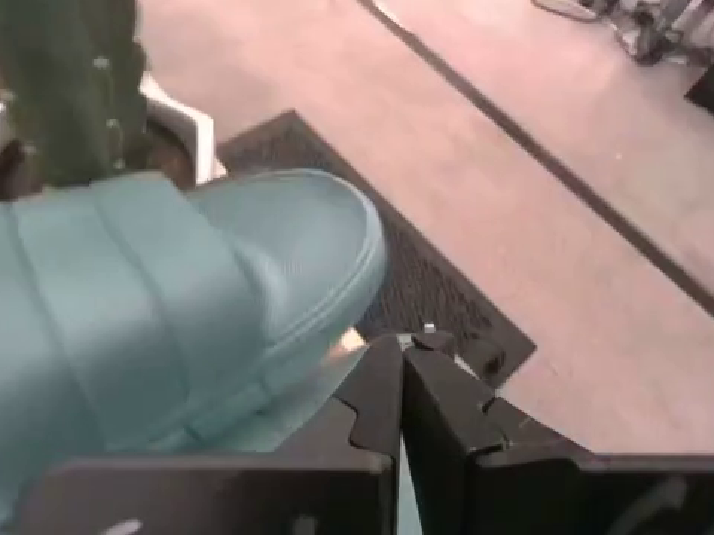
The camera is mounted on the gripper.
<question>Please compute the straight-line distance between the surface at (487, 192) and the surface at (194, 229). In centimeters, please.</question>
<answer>159.2</answer>
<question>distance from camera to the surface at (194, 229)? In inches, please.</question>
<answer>5.8</answer>
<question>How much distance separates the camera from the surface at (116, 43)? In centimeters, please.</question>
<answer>16.6</answer>
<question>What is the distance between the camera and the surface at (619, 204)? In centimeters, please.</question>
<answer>172.6</answer>
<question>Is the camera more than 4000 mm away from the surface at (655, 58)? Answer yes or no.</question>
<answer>No.</answer>
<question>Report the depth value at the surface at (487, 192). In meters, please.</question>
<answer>1.644</answer>
